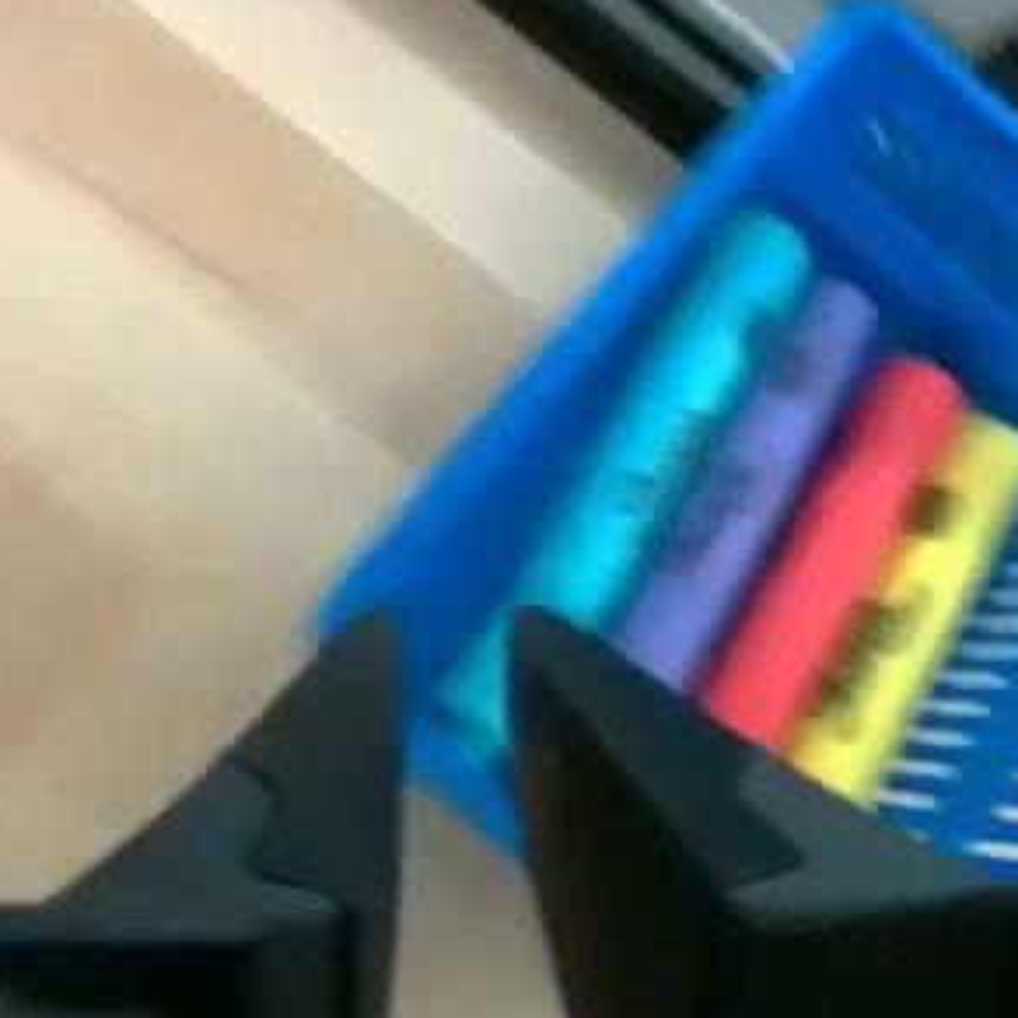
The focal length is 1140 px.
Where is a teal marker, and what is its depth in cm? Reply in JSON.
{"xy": [711, 344], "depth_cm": 20.6}
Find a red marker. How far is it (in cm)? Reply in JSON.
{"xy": [907, 421], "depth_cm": 21.7}
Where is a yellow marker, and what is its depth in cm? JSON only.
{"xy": [890, 655], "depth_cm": 20.5}
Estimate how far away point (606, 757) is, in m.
0.077
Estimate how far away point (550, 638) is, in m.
0.097
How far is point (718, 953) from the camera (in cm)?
6.2
